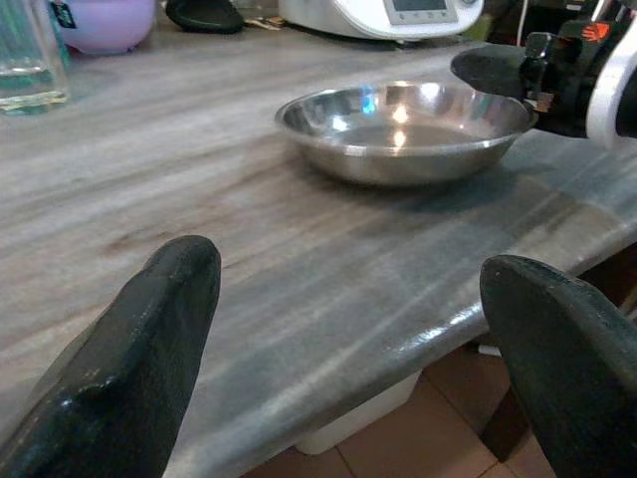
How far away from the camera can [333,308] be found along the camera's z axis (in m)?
0.159

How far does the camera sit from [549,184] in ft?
0.765

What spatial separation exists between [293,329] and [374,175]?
9.9cm

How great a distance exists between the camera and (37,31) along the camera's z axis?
31.2 cm

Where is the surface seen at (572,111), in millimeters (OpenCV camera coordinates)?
(136, -69, 220)

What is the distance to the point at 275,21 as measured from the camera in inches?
24.56

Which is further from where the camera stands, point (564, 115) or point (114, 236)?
point (564, 115)

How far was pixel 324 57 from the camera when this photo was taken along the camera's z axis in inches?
18.28

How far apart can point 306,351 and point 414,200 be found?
112 millimetres

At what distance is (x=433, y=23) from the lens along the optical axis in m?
0.552

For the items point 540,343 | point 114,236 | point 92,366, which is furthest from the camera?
point 114,236

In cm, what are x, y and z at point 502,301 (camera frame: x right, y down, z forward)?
(4.1, 1.5, 9.3)

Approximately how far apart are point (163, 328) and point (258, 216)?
143 mm

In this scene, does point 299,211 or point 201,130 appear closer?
point 299,211

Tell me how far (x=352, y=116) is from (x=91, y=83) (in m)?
0.259

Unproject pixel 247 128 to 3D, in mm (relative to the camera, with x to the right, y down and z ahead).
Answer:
(-55, -78, 292)

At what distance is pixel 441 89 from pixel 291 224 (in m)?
0.165

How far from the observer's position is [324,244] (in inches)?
7.45

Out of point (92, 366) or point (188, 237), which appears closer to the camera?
point (92, 366)

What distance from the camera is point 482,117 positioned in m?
0.266

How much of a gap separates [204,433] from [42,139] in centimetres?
25.6

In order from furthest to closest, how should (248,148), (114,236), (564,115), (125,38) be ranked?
1. (125,38)
2. (248,148)
3. (564,115)
4. (114,236)

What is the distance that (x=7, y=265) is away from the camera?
17.5 cm
